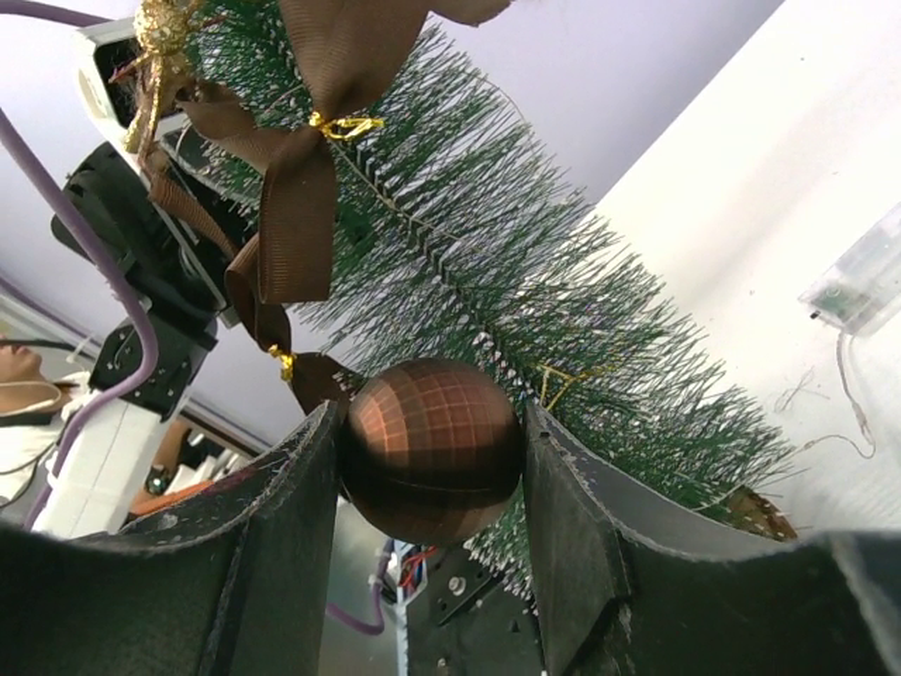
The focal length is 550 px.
### Could a parallel gripper set to 3 cm close around the shiny brown ball ornament at x=432, y=442? Answer in JSON.
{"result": false}

### Distance of the shiny brown ball ornament at x=432, y=442 from the lens in centimetres? Answer in JSON.
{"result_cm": 12.1}

